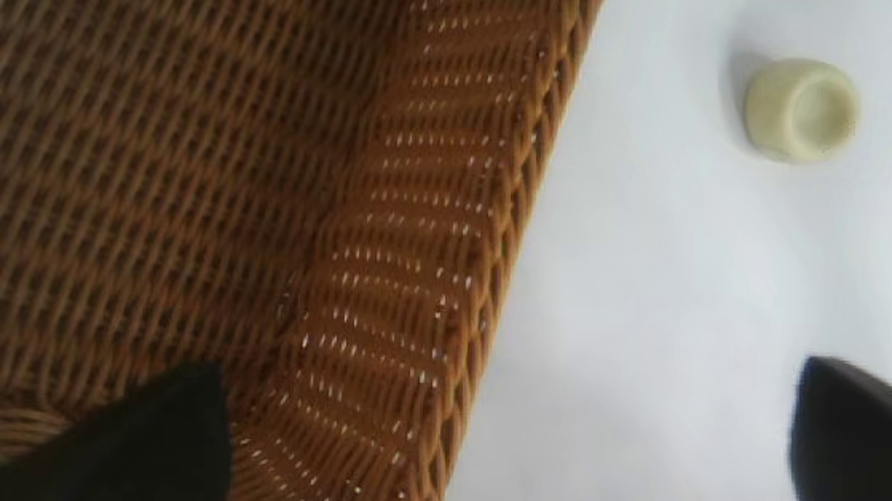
Not the length, the width: how wide is the pastry at (801, 109)? In mm, please. Just the number. 65
closer one? the pastry at (801, 109) / the basket at (511, 205) basket
